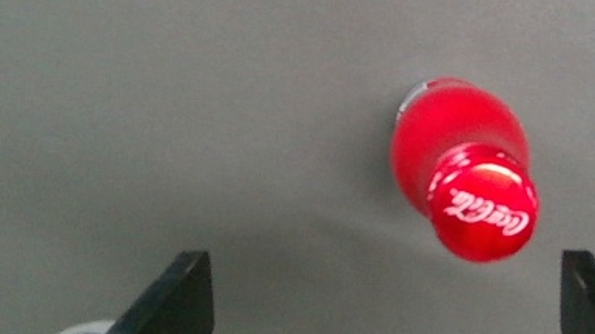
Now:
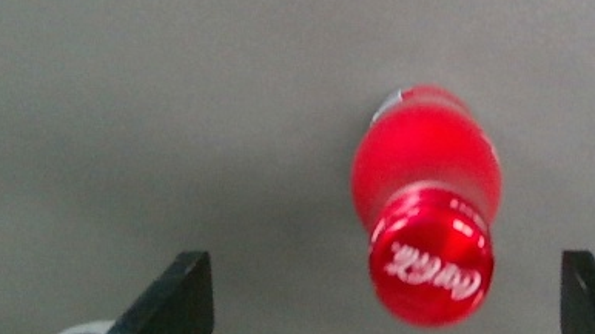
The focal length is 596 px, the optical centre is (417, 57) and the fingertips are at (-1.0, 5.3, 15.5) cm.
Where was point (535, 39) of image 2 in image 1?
[547, 32]
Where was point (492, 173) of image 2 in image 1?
[523, 142]
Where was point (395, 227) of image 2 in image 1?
[449, 179]
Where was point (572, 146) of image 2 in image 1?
[585, 132]
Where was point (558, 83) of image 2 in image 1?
[570, 73]
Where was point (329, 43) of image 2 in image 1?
[353, 42]
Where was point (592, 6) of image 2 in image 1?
out of view
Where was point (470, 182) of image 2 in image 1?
[509, 142]
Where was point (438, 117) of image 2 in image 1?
[472, 94]
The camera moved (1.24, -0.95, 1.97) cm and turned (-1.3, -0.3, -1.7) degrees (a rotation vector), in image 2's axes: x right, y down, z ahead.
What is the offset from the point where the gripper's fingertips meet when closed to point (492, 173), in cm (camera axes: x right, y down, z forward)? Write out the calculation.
In image 1: (523, 142)
Lens distortion: small
With the camera's turn undone = (523, 142) rotated by (1.3, 0.3, 1.7) degrees = (524, 131)
Parallax in y = 131 - 173 = -42 px
Pixels from centre = 131 - 57 = 74 px
Depth = (focal length × move down - pixels from centre × move ahead) / parallax = (596 × (-0.95) - 74 × 1.97) / (-42) = (-566.2 - 145.78) / (-42) = -711.98 / (-42) = 17.0 cm
Right of the camera = (x - centre x) × depth / focal length = (492 - 417) × 17.0 / 596 = 2.1 cm
Down from the camera = (y - centre y) × depth / focal length = (173 - 57) × 17.0 / 596 = 3.3 cm
Offset = (right, down, depth) - fingertips = (2.1, 3.3, 17.0) - (-1.0, 5.3, 15.5) = (3.1, -2.0, 1.5) cm
Between the fingers? no
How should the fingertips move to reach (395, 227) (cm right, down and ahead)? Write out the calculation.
In image 1: (449, 179)
Lens distortion: small
With the camera's turn undone = (449, 179) rotated by (1.3, 0.3, 1.7) degrees = (449, 166)
Parallax in y = 166 - 227 = -61 px
Pixels from centre = 166 - 57 = 109 px
Depth = (focal length × move down - pixels from centre × move ahead) / parallax = (596 × (-0.95) - 109 × 1.97) / (-61) = (-566.2 - 214.73) / (-61) = -780.93 / (-61) = 12.8 cm
Right of the camera = (x - centre x) × depth / focal length = (395 - 417) × 12.8 / 596 = -0.5 cm
Down from the camera = (y - centre y) × depth / focal length = (227 - 57) × 12.8 / 596 = 3.7 cm
Offset = (right, down, depth) - fingertips = (-0.5, 3.7, 12.8) - (-1.0, 5.3, 15.5) = (0.5, -1.6, -2.7) cm
Between the fingers? no
